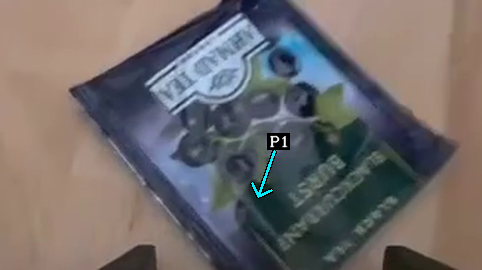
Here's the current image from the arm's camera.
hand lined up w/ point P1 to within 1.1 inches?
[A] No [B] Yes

B

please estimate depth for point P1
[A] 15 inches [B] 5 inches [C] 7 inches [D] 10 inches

B

